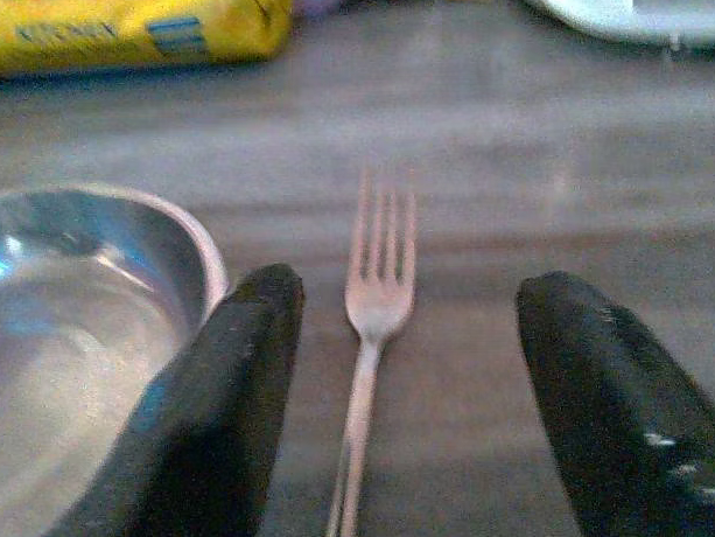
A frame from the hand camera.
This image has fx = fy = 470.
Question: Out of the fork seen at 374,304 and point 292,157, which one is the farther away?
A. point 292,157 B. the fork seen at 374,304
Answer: A. point 292,157

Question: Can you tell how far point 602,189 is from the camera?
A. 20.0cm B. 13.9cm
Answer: A. 20.0cm

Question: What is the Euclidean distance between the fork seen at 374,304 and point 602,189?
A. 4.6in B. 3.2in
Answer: A. 4.6in

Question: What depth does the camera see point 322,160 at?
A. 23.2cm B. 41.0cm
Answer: A. 23.2cm

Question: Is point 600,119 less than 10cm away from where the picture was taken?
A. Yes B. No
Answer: B. No

